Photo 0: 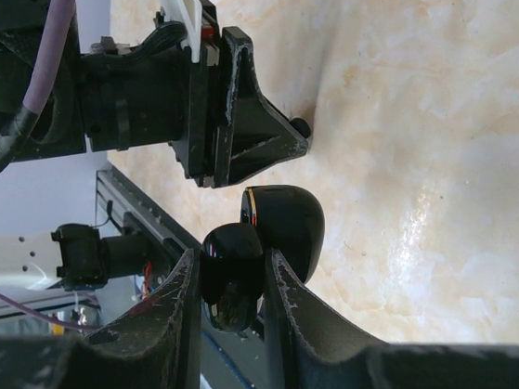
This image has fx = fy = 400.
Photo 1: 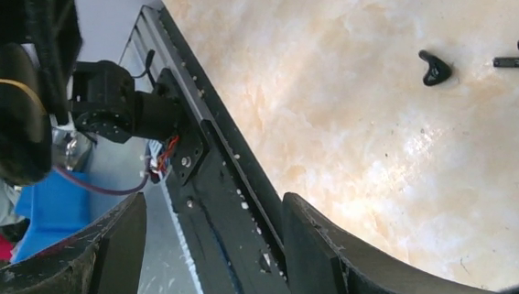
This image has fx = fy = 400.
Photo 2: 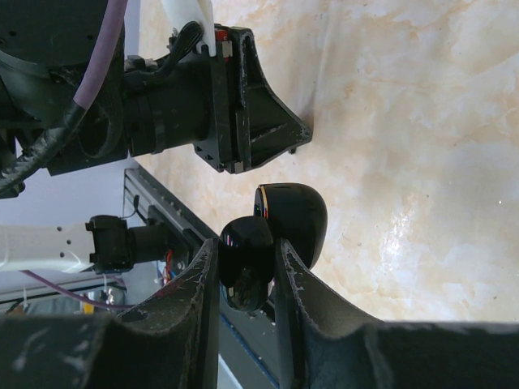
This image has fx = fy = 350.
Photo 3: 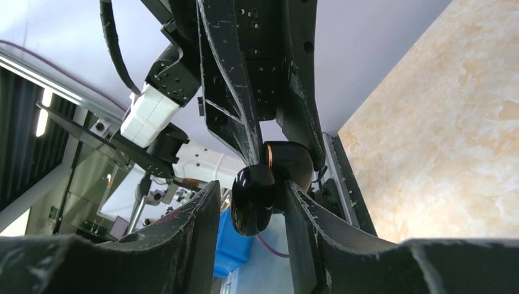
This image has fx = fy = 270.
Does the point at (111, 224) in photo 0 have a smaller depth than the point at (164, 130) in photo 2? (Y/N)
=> N
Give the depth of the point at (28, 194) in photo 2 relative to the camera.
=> About 0.751 m
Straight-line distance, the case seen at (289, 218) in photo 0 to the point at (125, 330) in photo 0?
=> About 0.089 m
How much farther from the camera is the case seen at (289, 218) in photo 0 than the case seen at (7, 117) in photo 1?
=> 0.036 m
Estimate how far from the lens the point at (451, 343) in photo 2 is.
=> About 0.033 m
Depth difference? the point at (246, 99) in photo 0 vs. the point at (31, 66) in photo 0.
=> About 0.095 m
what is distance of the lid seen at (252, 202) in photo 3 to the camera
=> About 0.136 m
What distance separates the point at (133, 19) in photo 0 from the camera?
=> About 0.614 m
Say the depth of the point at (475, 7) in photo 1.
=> About 0.266 m
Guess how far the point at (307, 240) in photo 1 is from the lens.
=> About 0.109 m
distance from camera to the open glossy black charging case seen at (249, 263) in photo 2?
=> About 0.115 m
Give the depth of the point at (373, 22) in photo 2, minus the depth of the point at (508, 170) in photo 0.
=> 0.055 m
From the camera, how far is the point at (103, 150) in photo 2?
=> About 0.211 m
